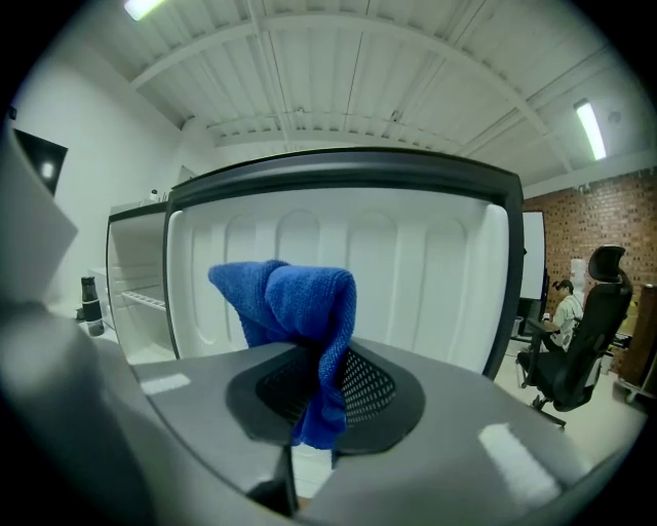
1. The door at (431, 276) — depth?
4.2 inches
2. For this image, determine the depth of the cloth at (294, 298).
3.2 inches
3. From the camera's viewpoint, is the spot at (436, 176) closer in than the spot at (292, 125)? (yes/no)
yes
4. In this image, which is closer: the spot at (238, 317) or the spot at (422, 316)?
the spot at (422, 316)
